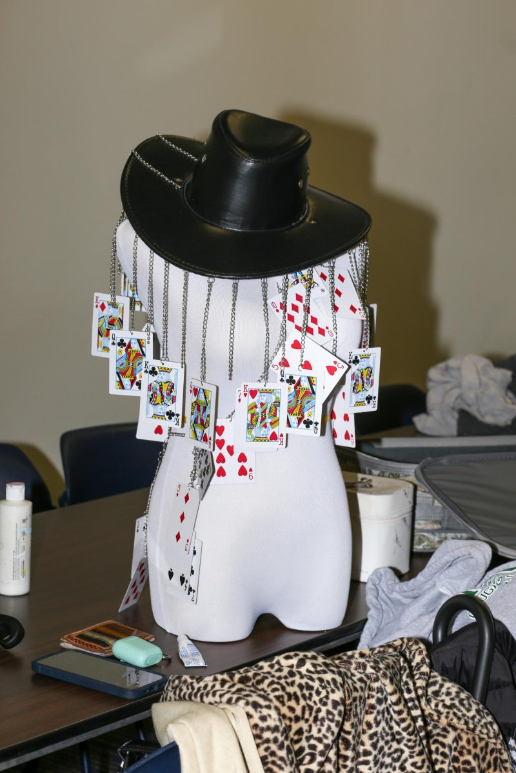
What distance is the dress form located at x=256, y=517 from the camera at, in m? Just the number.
1.757
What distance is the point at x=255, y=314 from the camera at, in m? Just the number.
1.751
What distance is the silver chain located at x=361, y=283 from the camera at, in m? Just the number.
1.863
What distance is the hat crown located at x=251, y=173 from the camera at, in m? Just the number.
1.712
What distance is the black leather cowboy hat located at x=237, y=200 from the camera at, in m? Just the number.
1.725
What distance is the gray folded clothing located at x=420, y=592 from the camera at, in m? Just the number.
1.842
